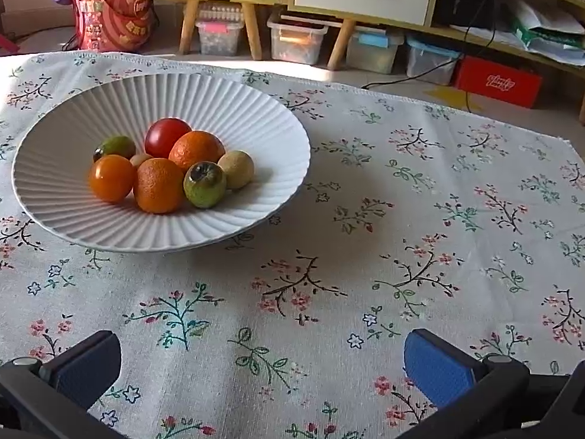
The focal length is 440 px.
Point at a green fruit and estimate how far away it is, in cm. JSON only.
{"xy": [204, 183], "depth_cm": 26.4}
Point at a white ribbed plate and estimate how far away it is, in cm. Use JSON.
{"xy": [53, 155], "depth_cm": 29.6}
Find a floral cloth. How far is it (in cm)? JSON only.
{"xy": [471, 228], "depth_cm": 31.7}
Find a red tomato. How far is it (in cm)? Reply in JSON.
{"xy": [165, 132], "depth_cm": 31.7}
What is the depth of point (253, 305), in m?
0.252
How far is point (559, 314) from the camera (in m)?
0.258
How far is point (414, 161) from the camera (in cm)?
37.5
